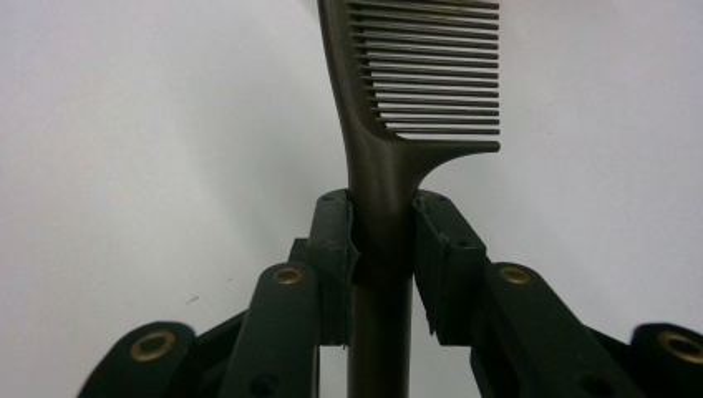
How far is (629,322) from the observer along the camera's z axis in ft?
0.630

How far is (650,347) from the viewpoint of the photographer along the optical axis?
0.186 feet

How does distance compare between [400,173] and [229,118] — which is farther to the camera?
[229,118]

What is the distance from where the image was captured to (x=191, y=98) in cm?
19.5

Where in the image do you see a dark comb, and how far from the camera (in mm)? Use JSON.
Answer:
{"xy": [415, 92], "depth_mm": 83}

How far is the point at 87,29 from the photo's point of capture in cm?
19.8

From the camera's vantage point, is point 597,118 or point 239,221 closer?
point 239,221

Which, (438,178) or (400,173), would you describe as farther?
(438,178)

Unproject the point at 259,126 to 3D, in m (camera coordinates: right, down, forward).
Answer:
(-0.049, -0.040, 0.195)

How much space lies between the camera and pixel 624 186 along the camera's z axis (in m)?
0.210

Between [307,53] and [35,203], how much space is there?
159 mm

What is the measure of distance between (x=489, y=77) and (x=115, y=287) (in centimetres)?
18.2

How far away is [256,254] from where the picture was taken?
18.0 centimetres

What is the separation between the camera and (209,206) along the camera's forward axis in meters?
0.183

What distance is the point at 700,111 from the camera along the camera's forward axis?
8.98 inches

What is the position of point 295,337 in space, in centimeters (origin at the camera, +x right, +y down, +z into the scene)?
(-0.8, 2.1, 5.4)

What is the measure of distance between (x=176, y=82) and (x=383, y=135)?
16.3cm

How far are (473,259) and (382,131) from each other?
3.4cm
